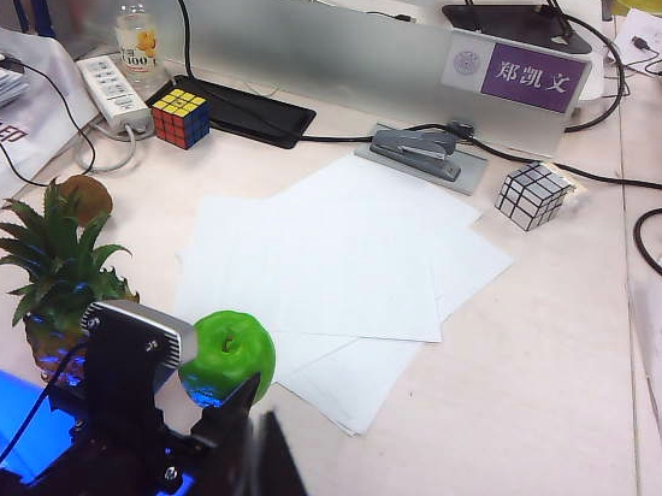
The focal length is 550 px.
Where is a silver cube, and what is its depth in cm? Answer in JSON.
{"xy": [532, 195], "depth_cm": 69.9}
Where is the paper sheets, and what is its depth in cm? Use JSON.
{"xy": [360, 254], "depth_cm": 68.2}
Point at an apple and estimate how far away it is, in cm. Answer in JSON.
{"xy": [229, 355], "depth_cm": 43.2}
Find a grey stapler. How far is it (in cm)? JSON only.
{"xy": [419, 152], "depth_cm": 79.6}
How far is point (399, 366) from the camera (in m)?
0.572
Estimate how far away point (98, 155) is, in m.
0.797
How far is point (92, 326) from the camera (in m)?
0.346
